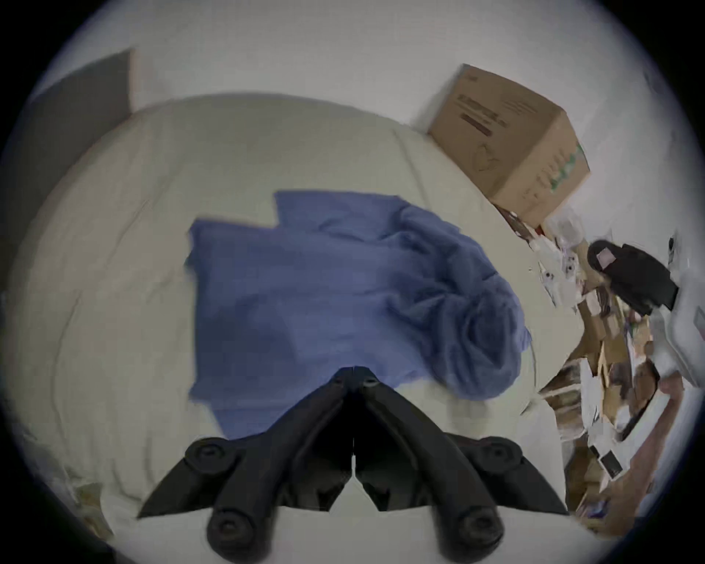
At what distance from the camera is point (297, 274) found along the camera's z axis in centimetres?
20.3

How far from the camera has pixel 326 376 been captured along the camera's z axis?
0.160 metres

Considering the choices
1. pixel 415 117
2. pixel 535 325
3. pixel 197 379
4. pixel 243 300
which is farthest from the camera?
pixel 415 117

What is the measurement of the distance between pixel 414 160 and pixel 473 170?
410 mm

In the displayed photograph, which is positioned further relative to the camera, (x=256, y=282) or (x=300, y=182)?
(x=300, y=182)

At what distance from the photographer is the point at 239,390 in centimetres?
13.1

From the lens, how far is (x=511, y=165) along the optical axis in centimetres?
54.0

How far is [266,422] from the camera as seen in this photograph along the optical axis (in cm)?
12.6

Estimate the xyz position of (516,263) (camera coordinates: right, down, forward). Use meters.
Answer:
(0.428, -0.052, 0.439)

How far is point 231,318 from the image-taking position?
15.7 cm

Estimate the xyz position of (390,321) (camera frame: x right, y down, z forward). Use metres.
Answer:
(0.039, 0.040, 0.211)

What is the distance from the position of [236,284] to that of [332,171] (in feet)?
0.835

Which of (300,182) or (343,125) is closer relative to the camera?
(300,182)

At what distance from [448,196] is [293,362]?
0.493 m

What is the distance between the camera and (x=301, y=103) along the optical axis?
1.700 feet

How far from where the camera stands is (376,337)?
195mm

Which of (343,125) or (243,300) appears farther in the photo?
(343,125)

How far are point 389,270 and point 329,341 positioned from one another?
0.114 meters

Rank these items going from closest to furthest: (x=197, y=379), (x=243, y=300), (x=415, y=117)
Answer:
(x=197, y=379) → (x=243, y=300) → (x=415, y=117)

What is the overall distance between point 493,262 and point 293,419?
453 mm

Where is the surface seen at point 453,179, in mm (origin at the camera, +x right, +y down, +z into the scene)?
(316, -327, 556)

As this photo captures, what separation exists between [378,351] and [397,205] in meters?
0.244

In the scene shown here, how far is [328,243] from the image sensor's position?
235 mm
